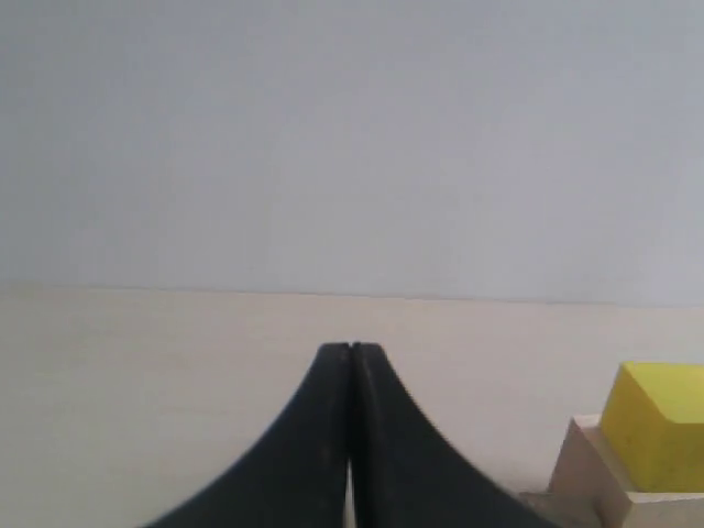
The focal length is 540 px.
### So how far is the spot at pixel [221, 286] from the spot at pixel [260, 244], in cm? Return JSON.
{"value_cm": 7.9}

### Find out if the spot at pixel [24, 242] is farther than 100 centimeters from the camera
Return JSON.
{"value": false}

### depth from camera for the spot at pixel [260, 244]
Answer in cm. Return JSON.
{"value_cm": 68.1}

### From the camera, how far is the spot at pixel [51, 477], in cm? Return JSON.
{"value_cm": 42.0}

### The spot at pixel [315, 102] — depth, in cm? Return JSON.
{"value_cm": 60.8}

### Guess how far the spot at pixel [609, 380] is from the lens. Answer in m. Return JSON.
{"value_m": 0.599}

